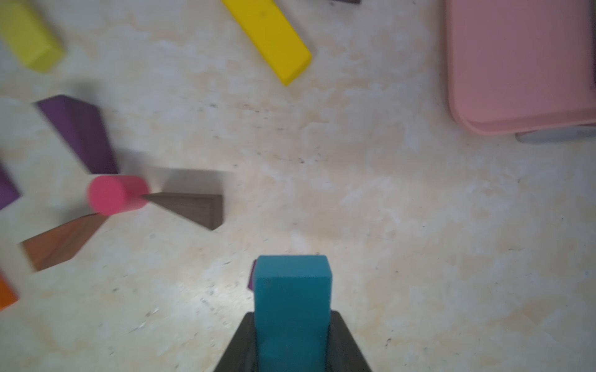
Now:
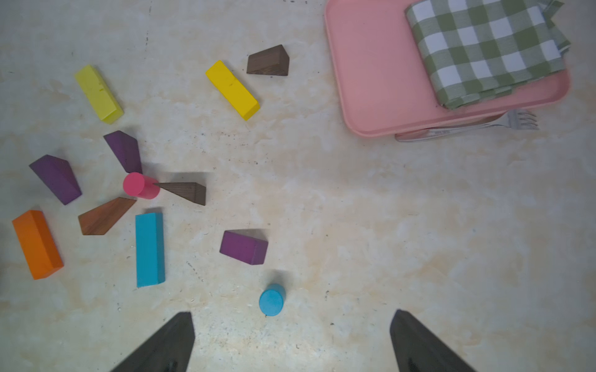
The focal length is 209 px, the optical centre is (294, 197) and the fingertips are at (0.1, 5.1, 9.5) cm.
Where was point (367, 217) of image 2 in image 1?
[453, 250]
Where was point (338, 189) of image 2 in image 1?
[421, 209]
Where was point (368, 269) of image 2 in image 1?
[444, 314]
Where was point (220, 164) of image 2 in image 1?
[245, 159]
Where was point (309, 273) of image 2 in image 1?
[368, 317]
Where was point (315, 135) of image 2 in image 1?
[397, 121]
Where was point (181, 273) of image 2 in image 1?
[195, 312]
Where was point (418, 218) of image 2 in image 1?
[520, 254]
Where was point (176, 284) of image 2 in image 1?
[189, 326]
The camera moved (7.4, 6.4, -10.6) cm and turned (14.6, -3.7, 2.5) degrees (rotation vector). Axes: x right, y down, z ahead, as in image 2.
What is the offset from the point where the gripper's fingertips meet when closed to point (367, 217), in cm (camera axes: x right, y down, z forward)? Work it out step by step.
Same point in image 1: (453, 250)
Lens distortion: small
Corrected for the turn = (453, 250) rotated by (-14.6, 3.7, -2.5) degrees = (498, 308)
Parallax in x = 498 - 367 = 131 px
Pixels from centre = 498 - 294 = 204 px
Depth = (focal length · move right - pixels from centre · move ahead) / parallax = (209 · 7.4 - 204 · (-10.6)) / 131 = (1546.6 - (-2162.4)) / 131 = 3709 / 131 = 28.3 cm
Right of the camera ≈ 9.9 cm
Down from the camera ≈ 2.5 cm
Offset = (right, down, depth) - fingertips = (9.9, 2.5, 28.3) - (0.1, 5.1, 9.5) = (9.8, -2.6, 18.8) cm
Would the fingertips close on that exact spot? no
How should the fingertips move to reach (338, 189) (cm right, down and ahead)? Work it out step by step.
Same point in image 1: (421, 209)
Lens distortion: small
Corrected for the turn = (421, 209) rotated by (-14.6, 3.7, -2.5) degrees = (449, 260)
Parallax in x = 449 - 338 = 111 px
Pixels from centre = 449 - 294 = 155 px
Depth = (focal length · move right - pixels from centre · move ahead) / parallax = (209 · 7.4 - 155 · (-10.6)) / 111 = (1546.6 - (-1643)) / 111 = 3189.6 / 111 = 28.7 cm
Right of the camera ≈ 6.2 cm
Down from the camera ≈ -1.0 cm
Offset = (right, down, depth) - fingertips = (6.2, -1.0, 28.7) - (0.1, 5.1, 9.5) = (6.1, -6.1, 19.2) cm
Would the fingertips close on that exact spot? no
